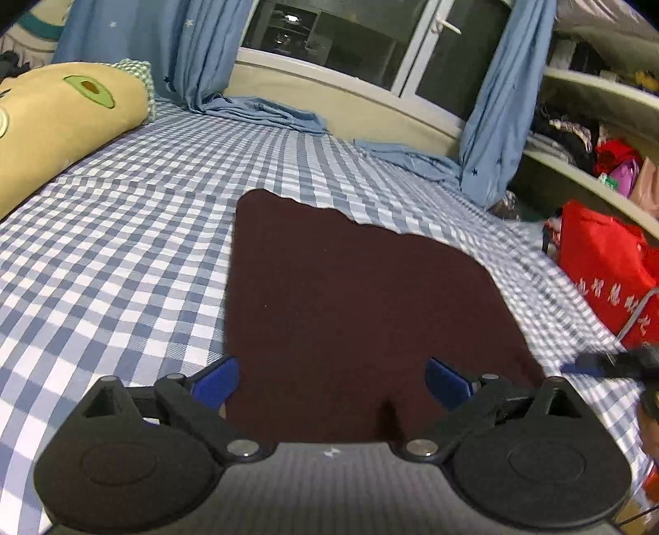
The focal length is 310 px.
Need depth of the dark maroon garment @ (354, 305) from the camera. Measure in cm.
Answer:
About 25.6 cm.
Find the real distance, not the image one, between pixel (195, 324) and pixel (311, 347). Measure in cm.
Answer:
About 9.3 cm apart.
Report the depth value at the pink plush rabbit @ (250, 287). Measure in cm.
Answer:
I can't spot any pink plush rabbit.
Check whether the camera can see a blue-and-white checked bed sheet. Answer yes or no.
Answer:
Yes
